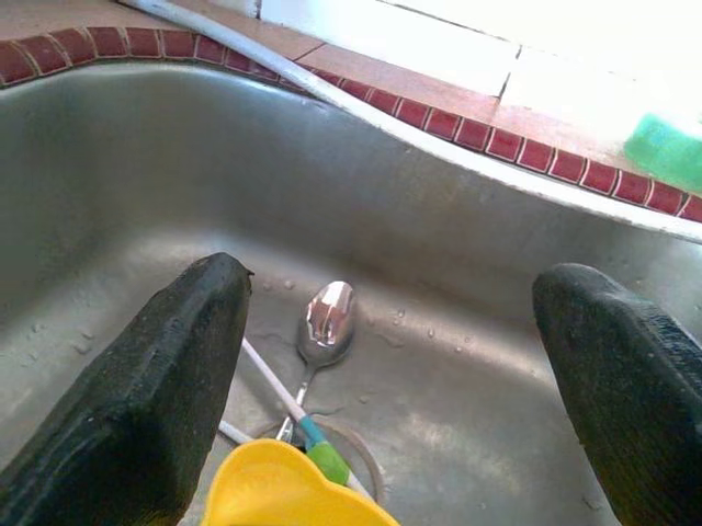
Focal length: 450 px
When the point at (144, 336) and the metal spoon at pixel (326, 317) are compared by camera distance, the farther is the metal spoon at pixel (326, 317).
Between the point at (158, 135) and the point at (205, 243), the one more in the foreground is the point at (158, 135).
Of the point at (618, 115) and the point at (249, 409), the one sitting further away is the point at (618, 115).
A straight line from the metal spoon at pixel (326, 317) to the point at (648, 256) would be 20 centimeters long.
Between the point at (158, 135) and the point at (205, 243), the distance is 8 centimeters.
The point at (648, 256) is at a depth of 25 centimeters.
The point at (417, 181) appears at a camera distance of 27 centimeters.
